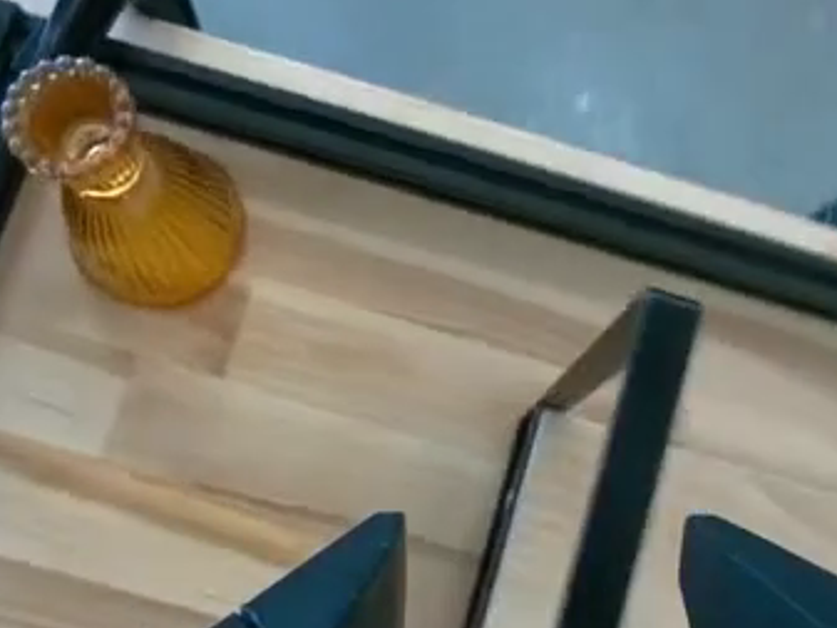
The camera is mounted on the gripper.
The lateral and vertical move bringing the gripper in line with the amber candle stick holder at 155,214 is 5 in to the left and 1 in up.
The amber candle stick holder at 155,214 lies ahead of the gripper tips, along the gripper axis, by 8 in.
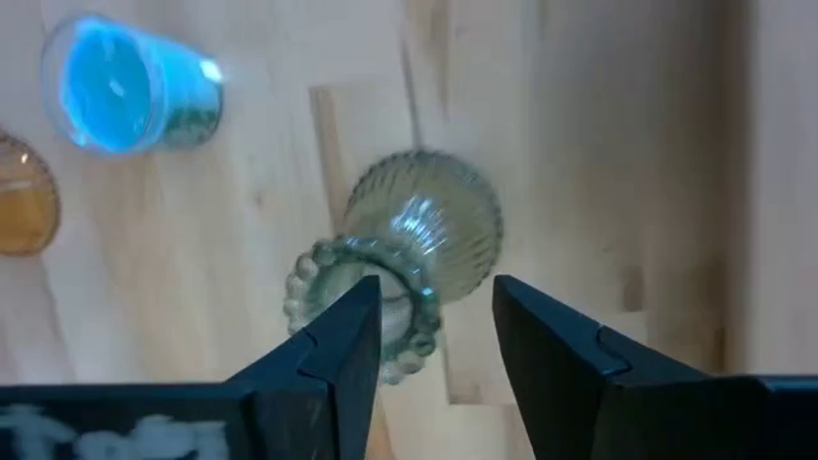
The low round yellow holder at 30,198 lies ahead of the gripper tips, along the gripper axis, by 4 in.
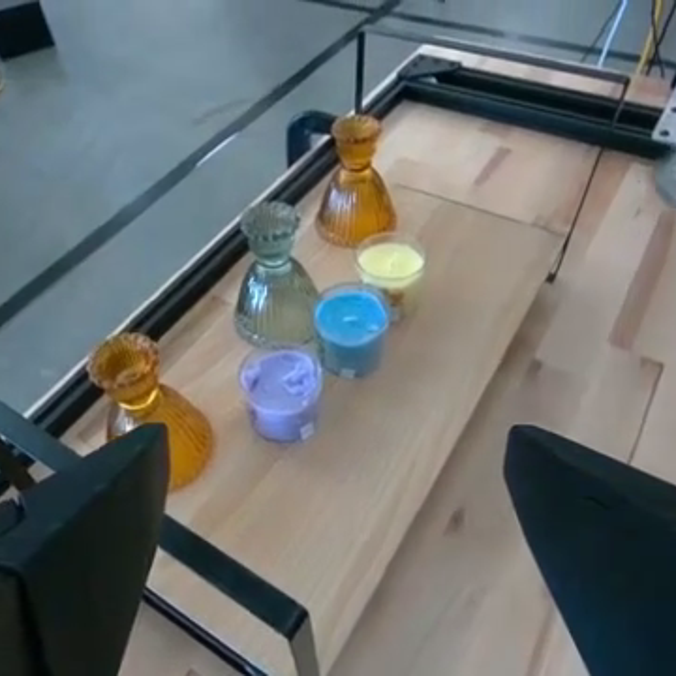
The blue candle holder at 352,310 lies ahead of the gripper tips, along the gripper axis, by 12 in.
